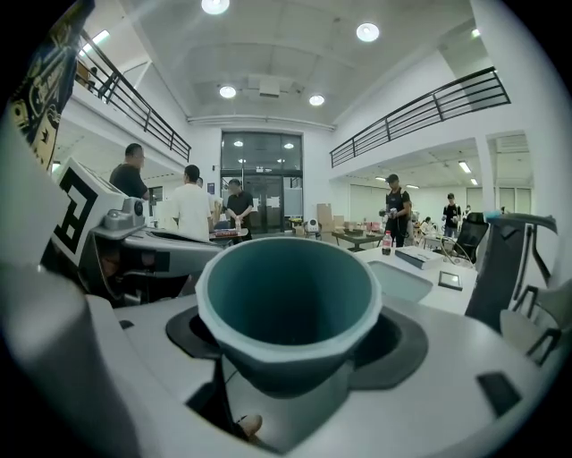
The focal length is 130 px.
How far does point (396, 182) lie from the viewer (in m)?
1.837

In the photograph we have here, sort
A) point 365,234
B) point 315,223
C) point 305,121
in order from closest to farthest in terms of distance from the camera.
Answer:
point 365,234 < point 315,223 < point 305,121

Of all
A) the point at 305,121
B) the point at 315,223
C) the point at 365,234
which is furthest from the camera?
the point at 305,121

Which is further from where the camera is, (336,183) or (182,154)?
(336,183)

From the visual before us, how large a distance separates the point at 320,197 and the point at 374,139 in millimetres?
3137

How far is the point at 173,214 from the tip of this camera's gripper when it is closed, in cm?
164.2

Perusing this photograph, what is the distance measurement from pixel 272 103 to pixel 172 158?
12.934 feet

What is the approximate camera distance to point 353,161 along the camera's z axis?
4236mm

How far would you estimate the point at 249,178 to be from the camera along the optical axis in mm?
5349

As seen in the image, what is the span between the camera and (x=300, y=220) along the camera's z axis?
5.867 m

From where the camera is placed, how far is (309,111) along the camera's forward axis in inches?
175.75

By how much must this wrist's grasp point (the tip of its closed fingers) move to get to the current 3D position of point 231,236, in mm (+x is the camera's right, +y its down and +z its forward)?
(-731, 83, 1522)

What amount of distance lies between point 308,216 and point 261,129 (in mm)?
4324

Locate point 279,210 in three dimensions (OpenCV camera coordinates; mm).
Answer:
(-426, -666, 5817)

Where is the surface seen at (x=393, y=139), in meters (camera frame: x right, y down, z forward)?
(2.638, -2.192, 2.530)

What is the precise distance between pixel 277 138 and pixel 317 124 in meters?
1.910

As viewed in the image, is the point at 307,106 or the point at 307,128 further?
the point at 307,128

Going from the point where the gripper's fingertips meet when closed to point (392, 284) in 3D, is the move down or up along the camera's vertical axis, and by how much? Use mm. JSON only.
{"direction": "down", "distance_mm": 187}

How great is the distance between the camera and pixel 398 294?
1.236 feet

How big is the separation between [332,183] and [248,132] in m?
4.384

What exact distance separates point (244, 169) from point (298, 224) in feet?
10.725

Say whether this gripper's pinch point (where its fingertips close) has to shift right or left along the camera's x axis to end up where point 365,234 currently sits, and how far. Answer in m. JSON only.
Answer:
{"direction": "right", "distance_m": 1.143}

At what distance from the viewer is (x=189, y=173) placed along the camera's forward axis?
1.317 m

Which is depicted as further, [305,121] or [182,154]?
[305,121]

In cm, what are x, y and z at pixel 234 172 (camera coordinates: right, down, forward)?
(-225.0, -222.1, 512.4)

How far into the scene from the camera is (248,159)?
17.174 feet

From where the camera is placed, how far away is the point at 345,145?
4.692 metres
